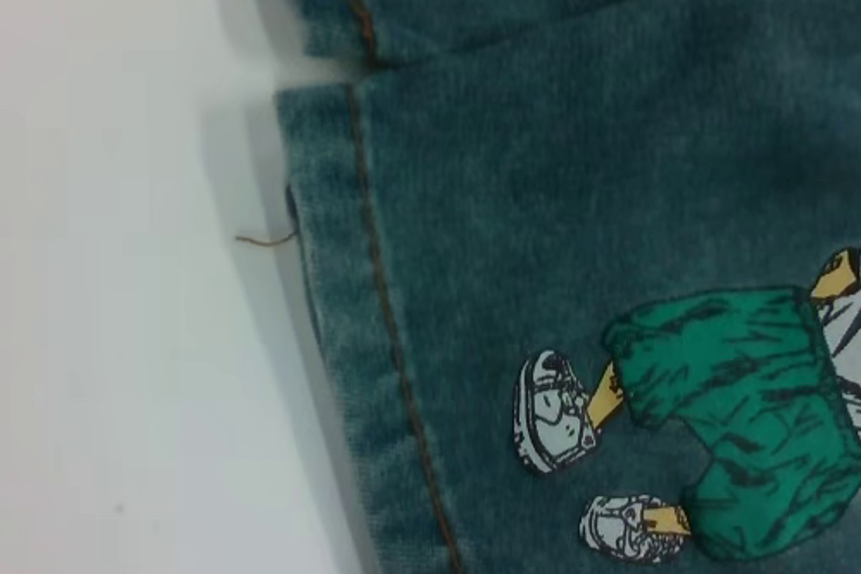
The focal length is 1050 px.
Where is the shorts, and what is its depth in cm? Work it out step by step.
Pixel: (734, 364)
Endpoints: (697, 296), (792, 545)
Size in pixels = √((792 - 697)² + (545 - 296)²) = 267 px
Physical size ≈ 5.9 cm
Distance = focal length × physical size / size in pixels = 1050 × 5.9 / 267 = 23.2 cm
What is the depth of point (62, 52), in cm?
20.1
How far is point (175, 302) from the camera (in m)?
0.199
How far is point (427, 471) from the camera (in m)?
0.208
